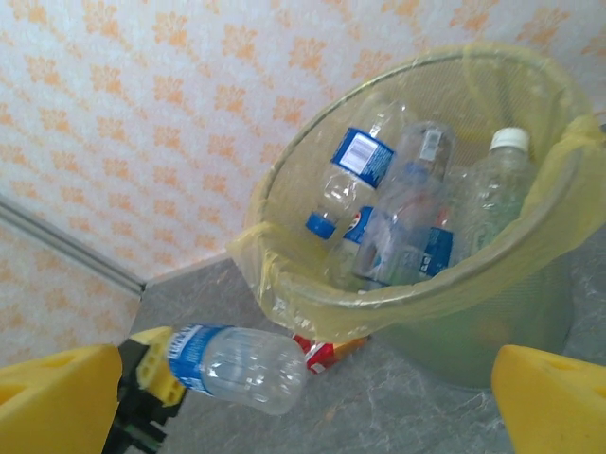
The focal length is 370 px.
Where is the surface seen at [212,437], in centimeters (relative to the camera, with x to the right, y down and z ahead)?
(-14.7, 33.3, 57.3)

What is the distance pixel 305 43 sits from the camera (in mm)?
512

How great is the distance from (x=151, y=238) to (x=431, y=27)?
2.331 feet

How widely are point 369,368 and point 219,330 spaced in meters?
0.25

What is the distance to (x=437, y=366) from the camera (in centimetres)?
36.7

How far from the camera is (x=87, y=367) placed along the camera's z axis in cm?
7.9

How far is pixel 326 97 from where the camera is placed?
0.57 m

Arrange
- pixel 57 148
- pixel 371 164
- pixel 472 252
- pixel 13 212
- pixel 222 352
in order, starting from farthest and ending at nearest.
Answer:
1. pixel 13 212
2. pixel 57 148
3. pixel 371 164
4. pixel 222 352
5. pixel 472 252

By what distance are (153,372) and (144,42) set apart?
0.44m

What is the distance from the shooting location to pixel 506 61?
29.5 cm

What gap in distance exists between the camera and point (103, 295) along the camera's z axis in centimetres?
92.0

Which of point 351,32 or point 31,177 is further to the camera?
point 31,177

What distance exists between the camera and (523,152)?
1.037 feet

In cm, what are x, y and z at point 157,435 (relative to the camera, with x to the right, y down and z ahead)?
(-14.1, 20.0, 34.6)

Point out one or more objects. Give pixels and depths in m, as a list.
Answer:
- yellow-lined bin (444, 294): 0.218 m

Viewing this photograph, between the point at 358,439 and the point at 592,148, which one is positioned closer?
the point at 592,148

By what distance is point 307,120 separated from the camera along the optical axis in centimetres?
60.4

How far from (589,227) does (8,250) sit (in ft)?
3.19
